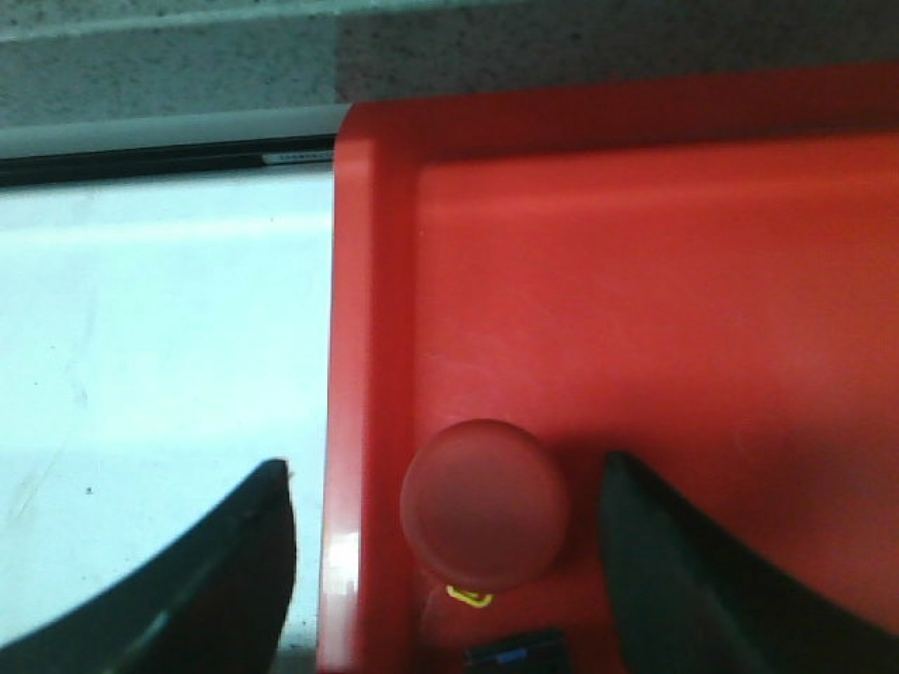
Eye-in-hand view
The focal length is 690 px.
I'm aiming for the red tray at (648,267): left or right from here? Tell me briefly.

right

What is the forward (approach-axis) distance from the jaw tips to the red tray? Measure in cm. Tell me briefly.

The red tray: 13.6cm.

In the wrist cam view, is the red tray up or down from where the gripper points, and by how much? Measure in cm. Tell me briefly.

Target offset 0.3cm up.

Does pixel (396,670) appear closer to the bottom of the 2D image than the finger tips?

Yes.

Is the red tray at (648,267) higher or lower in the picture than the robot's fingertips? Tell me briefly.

The red tray at (648,267) is higher in the picture.

